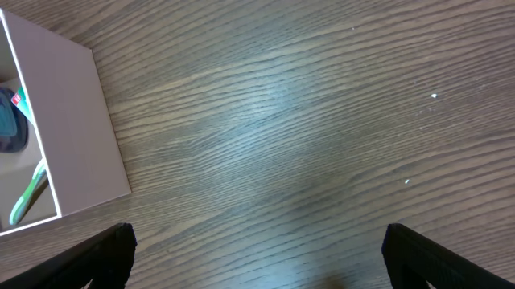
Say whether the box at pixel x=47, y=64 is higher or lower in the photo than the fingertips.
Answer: The box at pixel x=47, y=64 is higher in the photo.
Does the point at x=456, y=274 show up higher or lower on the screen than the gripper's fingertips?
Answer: The point at x=456, y=274 is lower in the photo.
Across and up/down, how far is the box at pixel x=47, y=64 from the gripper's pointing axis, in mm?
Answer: The alignment correction needed for the box at pixel x=47, y=64 in the gripper's frame is 200 mm to the left and 37 mm up.
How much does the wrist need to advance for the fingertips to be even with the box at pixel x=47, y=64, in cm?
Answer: Counting only the direction the gripper points, the box at pixel x=47, y=64 is ahead of the jaw tips by 18.2 cm.
